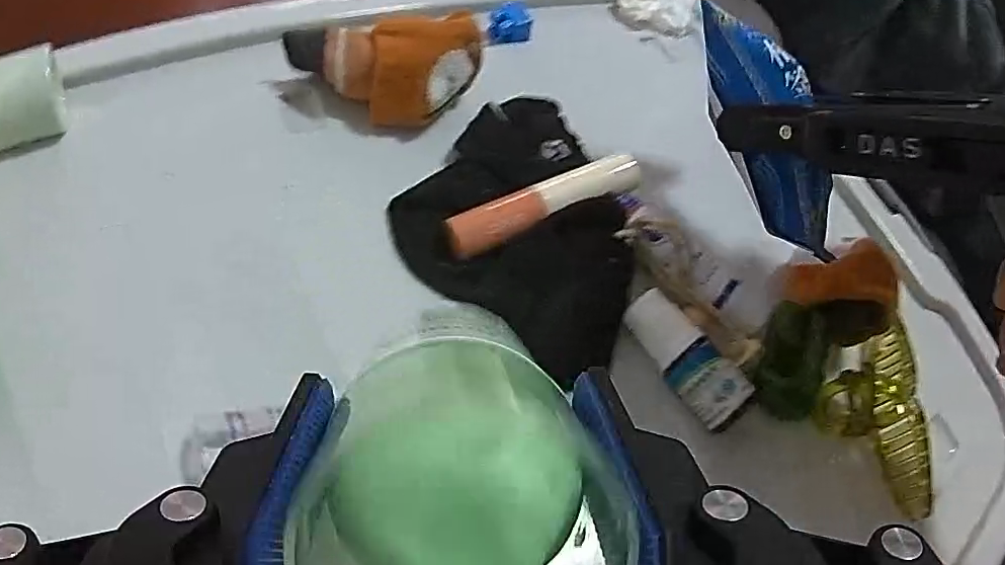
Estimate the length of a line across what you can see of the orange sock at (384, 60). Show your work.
Real span ≈ 4.7 cm
Endpoints: (381, 21), (389, 126)
Span in the image = √((389 - 381)² + (126 - 21)²) = 105 px
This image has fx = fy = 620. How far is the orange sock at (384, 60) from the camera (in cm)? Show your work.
Depth = focal length · real span / span in the image = 620 · 4.7 / 105 = 27.8 cm
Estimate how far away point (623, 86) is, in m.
0.337
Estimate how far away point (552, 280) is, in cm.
22.9
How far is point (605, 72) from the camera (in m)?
0.342
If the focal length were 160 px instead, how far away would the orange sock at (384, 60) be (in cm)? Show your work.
Depth = focal length · real span / span in the image = 160 · 4.7 / 105 = 7.2 cm
